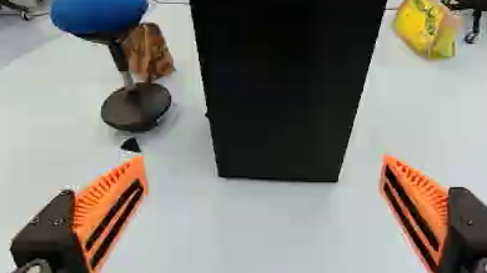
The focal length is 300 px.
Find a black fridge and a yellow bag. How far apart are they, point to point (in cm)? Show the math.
Black fridge: pixel (287, 67), depth ~ 78.7 cm
Yellow bag: pixel (427, 21), depth ~ 172.3 cm
Gap in the image plane ~ 96.3 cm
Depth gap = 172.3 - 78.7 = 93.6 cm
Total distance = sqrt(gap in the image plane**2 + depth gap**2) = sqrt(96.3**2 + 93.6**2) = 134.3 cm
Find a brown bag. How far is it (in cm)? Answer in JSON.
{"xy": [147, 51], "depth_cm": 149.0}
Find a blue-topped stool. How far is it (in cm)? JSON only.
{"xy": [100, 8], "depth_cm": 95.5}
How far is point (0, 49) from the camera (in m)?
1.870
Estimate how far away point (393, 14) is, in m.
2.188
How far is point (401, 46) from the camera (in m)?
1.827
